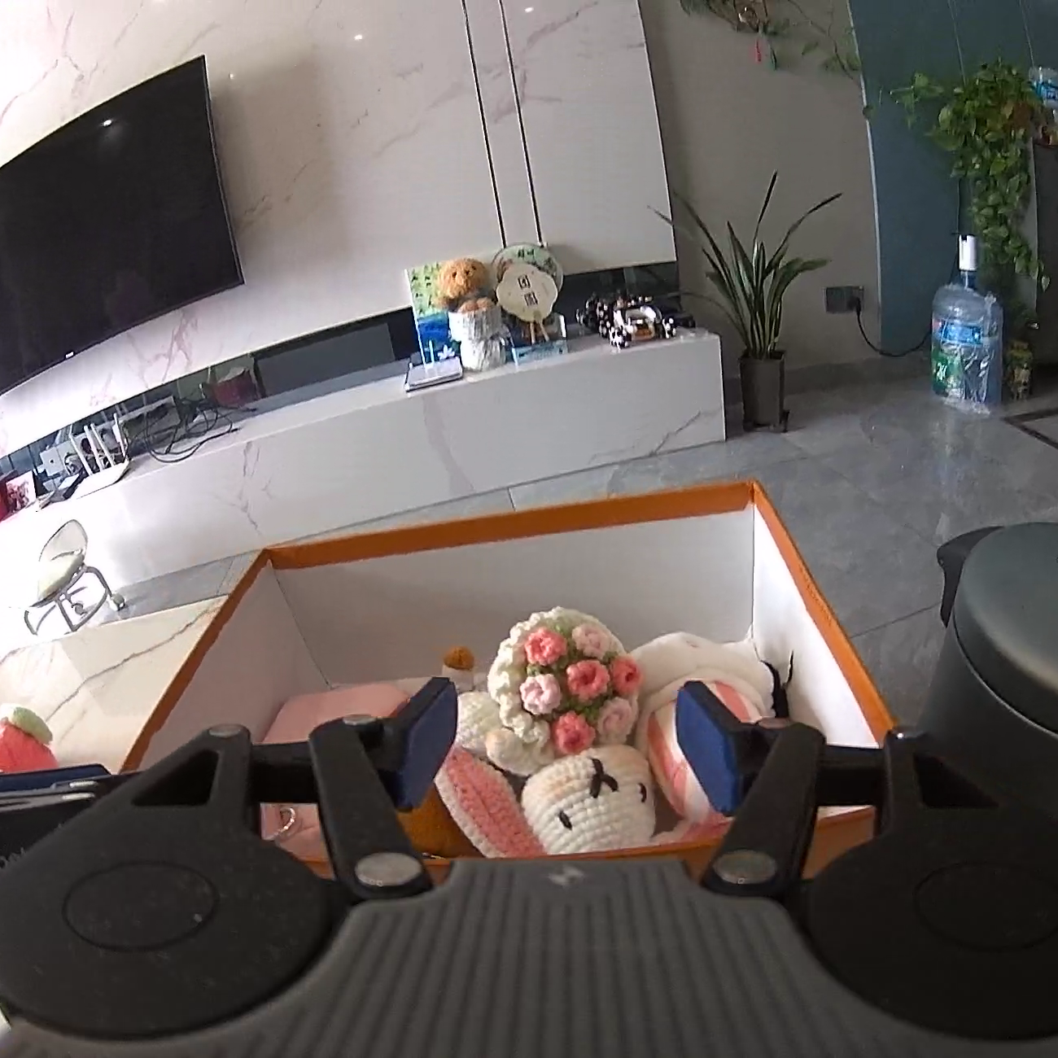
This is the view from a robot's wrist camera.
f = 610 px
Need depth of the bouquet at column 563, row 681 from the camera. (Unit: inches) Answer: 9in
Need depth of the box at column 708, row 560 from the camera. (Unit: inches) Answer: 13in
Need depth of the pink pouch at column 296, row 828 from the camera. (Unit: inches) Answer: 9in
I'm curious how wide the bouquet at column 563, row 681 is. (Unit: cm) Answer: 6cm
